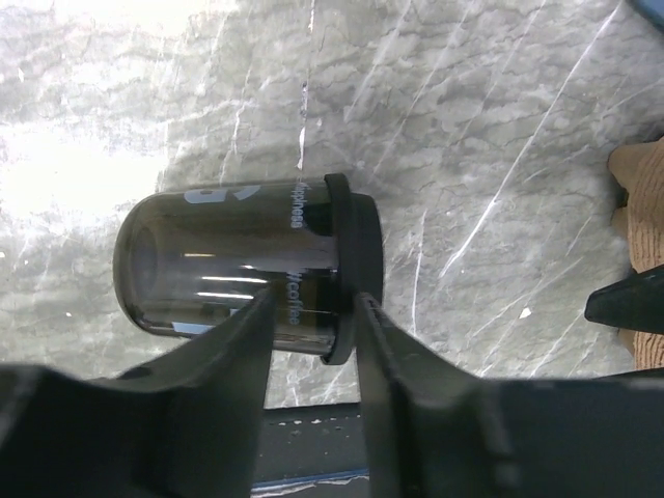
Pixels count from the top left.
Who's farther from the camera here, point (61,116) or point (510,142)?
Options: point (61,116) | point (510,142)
point (510,142)
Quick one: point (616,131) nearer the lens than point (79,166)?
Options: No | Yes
No
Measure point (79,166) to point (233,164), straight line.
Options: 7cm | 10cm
7cm
